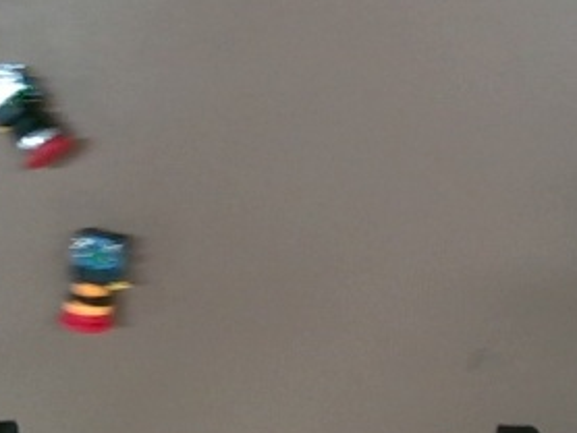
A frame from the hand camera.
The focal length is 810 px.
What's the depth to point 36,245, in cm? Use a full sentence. Measured from the camera, point 36,245 is 63.6 cm away.
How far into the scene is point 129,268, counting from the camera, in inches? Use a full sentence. The camera sees point 129,268 at a depth of 25.0 in.
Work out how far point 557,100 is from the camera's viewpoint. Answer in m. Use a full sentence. The camera sees point 557,100 at a depth of 0.602 m.
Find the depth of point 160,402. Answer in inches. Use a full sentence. Seen from the camera, point 160,402 lies at a depth of 25.8 in.
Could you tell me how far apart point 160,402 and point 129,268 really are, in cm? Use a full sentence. In the real scene, point 160,402 and point 129,268 are separated by 11.2 cm, point to point.
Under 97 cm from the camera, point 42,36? Yes
